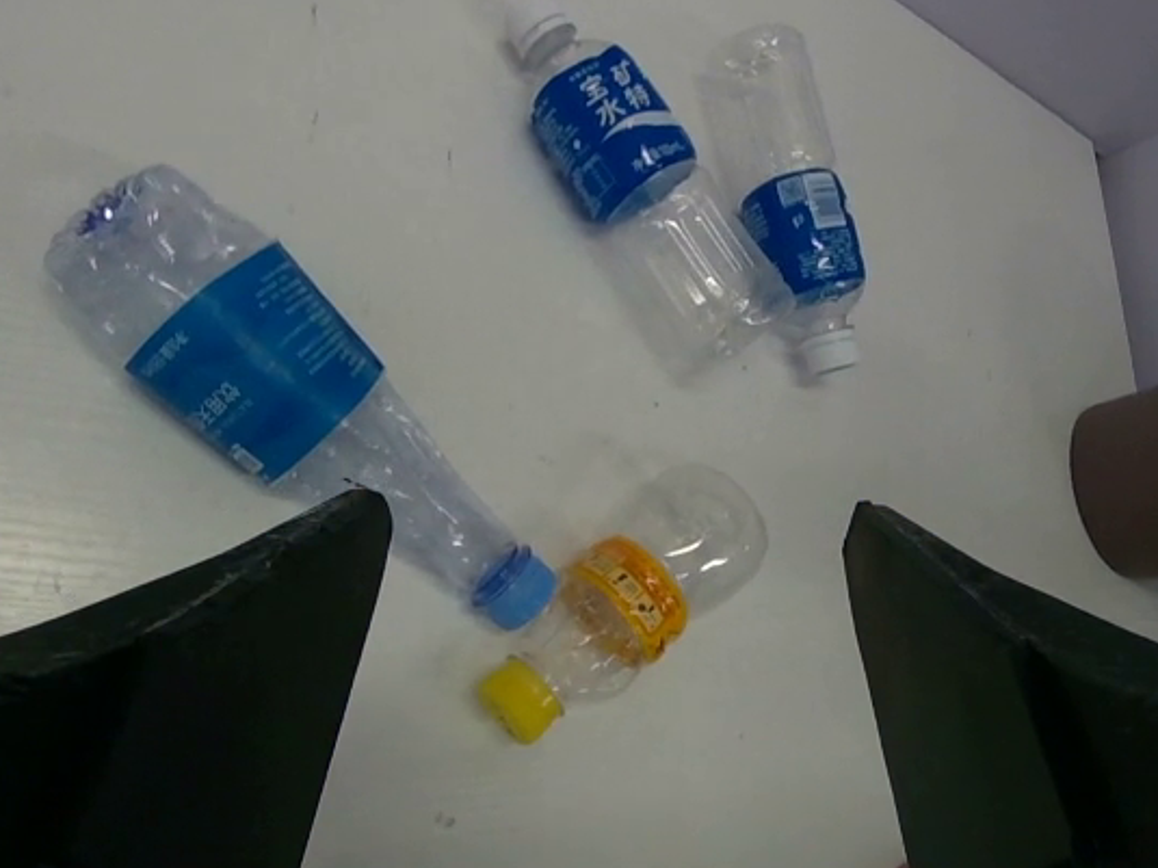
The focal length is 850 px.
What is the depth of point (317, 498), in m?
0.340
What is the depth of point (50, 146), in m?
0.310
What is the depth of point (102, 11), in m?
0.331
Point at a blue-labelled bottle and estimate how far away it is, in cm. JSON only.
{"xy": [769, 130], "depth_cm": 52.5}
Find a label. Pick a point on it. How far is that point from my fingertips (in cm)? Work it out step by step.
Where the fingertips would meet: at (612, 514), depth ~ 14.9 cm
Label: at (260, 366), depth ~ 28.6 cm
Ahead = object depth - fingertip depth = 28.6 - 14.9 = 13.7 cm
Right of the fingertips ~ -12.5 cm
Down from the fingertips ~ -3.4 cm
Distance = sqrt(ahead**2 + right**2 + down**2) = sqrt(13.7**2 + (-12.5)**2 + (-3.4)**2) = 18.9 cm
